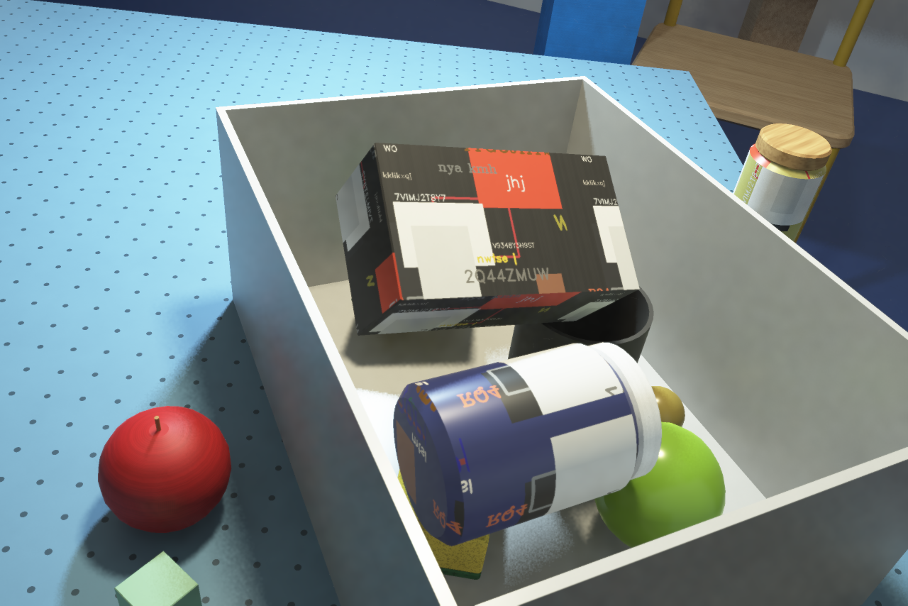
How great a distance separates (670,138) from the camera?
0.965 metres

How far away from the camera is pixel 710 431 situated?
0.577 m

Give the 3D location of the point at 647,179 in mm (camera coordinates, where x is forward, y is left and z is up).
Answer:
(591, -146, 93)

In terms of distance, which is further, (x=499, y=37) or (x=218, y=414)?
(x=499, y=37)

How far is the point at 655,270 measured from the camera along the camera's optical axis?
1.977 feet

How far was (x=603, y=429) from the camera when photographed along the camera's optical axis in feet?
1.269

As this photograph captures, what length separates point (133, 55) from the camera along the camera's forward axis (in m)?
0.981

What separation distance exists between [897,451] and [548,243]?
0.198m

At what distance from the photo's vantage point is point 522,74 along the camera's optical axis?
106.9 cm

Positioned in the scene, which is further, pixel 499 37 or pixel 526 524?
pixel 499 37

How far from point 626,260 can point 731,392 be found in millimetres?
155

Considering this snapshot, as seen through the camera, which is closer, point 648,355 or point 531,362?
point 531,362

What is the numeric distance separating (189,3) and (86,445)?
2.697m

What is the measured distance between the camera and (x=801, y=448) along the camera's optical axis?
499 mm

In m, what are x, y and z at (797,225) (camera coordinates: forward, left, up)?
(0.690, -0.304, 0.069)

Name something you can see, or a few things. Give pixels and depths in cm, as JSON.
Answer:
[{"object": "jar", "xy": [523, 438], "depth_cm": 37.1}]

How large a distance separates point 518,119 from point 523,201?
0.726 feet

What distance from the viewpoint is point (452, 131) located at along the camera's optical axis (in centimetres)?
62.2
